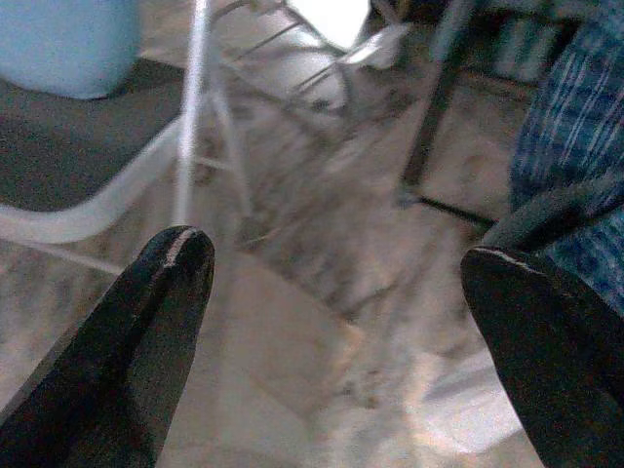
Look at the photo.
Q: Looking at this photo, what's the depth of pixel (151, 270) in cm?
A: 7
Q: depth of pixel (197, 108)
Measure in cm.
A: 54
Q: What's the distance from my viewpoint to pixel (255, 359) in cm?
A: 76
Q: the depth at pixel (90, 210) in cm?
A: 45
